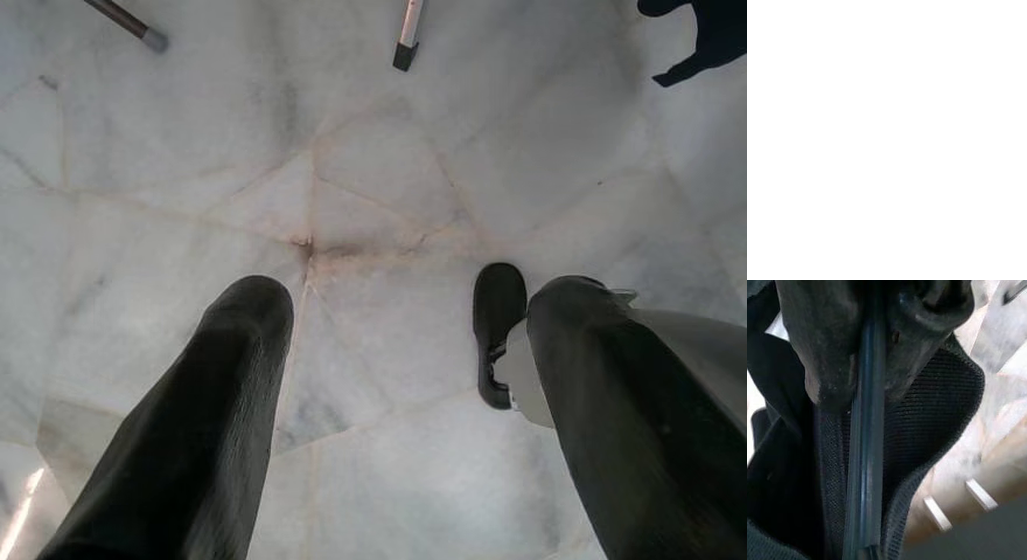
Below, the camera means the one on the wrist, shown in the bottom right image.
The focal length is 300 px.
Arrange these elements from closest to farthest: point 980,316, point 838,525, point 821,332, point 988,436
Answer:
point 821,332 → point 838,525 → point 980,316 → point 988,436

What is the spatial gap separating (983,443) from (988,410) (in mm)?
152

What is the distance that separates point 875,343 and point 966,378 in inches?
2.05

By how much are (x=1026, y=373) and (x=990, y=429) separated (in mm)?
235

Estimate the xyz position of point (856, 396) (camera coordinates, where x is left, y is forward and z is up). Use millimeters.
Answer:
(7, 71, 5)

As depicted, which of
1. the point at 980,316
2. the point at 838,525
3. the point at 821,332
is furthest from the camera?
the point at 980,316

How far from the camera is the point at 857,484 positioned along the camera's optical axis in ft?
0.234

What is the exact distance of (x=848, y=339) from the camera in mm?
63

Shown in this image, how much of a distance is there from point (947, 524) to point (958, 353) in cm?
112.0

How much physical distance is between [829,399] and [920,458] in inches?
1.63

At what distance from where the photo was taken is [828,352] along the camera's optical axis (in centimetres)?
6.4

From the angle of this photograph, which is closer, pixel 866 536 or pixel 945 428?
pixel 866 536

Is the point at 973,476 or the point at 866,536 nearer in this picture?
the point at 866,536

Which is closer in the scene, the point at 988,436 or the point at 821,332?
the point at 821,332

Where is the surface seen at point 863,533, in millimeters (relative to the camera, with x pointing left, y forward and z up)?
(5, 69, -26)

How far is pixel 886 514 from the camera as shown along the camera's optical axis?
89mm

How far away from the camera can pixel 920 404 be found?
10.5cm

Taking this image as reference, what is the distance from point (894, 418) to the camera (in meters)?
0.101

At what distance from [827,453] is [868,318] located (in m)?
0.051

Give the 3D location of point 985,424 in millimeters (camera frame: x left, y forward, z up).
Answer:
(-366, 1193, -16)

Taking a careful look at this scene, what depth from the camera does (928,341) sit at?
0.065 m

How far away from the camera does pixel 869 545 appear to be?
6.8 cm

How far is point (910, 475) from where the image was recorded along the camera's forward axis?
10.3 centimetres
